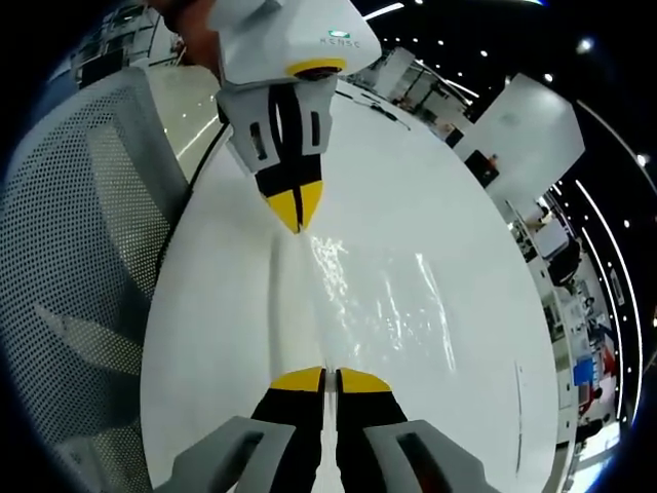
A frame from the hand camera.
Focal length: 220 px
Input: camera to the point at (218, 334) distance pls
Tell me briefly.
Output: 14.4 centimetres from the camera.
Input: farther from camera: the point at (424, 104) or the point at (316, 115)? Tell me briefly.
Output: I think the point at (424, 104).
Input: I want to know how far the point at (375, 179) is from the camera. Tell me briefly.
Output: The camera is 36.7 centimetres from the point at (375, 179).
Input: Please compute the straight-line distance between the point at (218, 334) and the point at (414, 320). Tell me briefly.
Output: I'd say 20.5 centimetres.
Input: Is it the case that the point at (414, 320) lies farther from the camera than the point at (257, 255)? True or false?
Output: True
Input: Report the depth value at the point at (416, 289). Tell me briefly.
Output: It's about 26.2 centimetres away.
Input: Measure the straight-line distance from the point at (416, 289) to the point at (257, 255). Tell me briefly.
Output: I get 19.5 centimetres.
Input: Can you estimate how far the point at (316, 115) is from the point at (424, 104)? Tell me briefly.
Output: Best guess: 625.4 centimetres.
